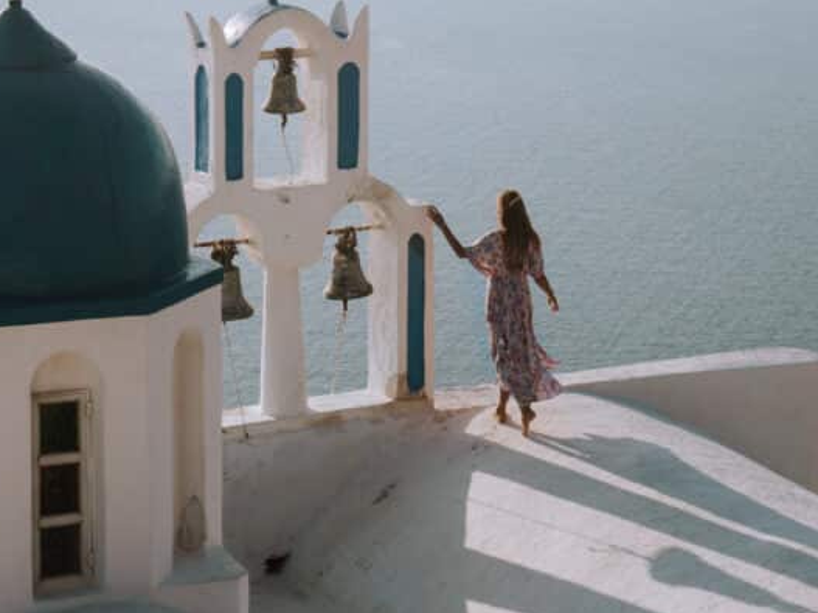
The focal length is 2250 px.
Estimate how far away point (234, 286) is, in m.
8.688
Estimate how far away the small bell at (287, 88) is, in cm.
895.3
